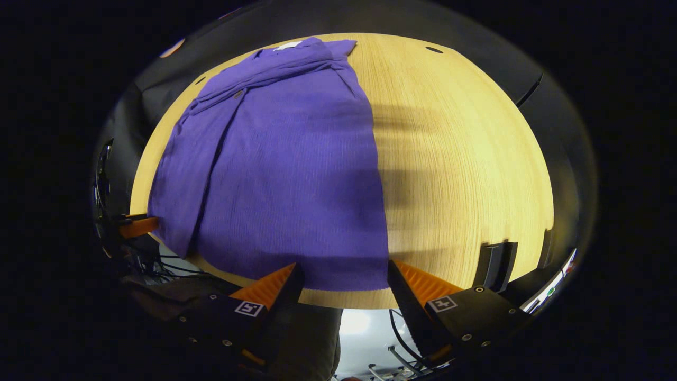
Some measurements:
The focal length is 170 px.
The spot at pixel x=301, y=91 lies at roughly 19 centimetres from the camera.
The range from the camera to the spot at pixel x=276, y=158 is 16 centimetres.
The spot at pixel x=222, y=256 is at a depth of 14 centimetres.
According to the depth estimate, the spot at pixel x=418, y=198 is 15 centimetres from the camera.
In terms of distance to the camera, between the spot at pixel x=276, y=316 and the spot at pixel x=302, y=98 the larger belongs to the spot at pixel x=302, y=98.
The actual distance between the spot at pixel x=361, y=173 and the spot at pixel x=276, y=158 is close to 9 centimetres.
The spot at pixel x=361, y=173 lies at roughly 15 centimetres from the camera.
